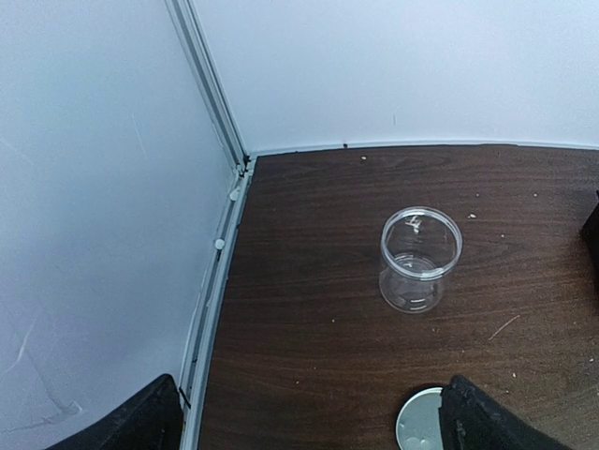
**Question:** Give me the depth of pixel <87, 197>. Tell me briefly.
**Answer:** The distance from the camera to pixel <87, 197> is 10 inches.

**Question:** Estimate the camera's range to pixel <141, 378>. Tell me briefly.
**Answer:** The distance between the lens and pixel <141, 378> is 12 inches.

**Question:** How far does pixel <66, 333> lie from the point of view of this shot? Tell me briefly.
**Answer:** The distance from the camera to pixel <66, 333> is 9 inches.

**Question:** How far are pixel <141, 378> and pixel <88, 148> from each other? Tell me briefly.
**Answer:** The 3D distance between pixel <141, 378> and pixel <88, 148> comes to 10 inches.

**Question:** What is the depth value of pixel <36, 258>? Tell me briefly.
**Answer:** The camera sees pixel <36, 258> at a depth of 8 inches.

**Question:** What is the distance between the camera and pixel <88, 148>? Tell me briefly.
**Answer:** Pixel <88, 148> lies at roughly 10 inches from the camera.

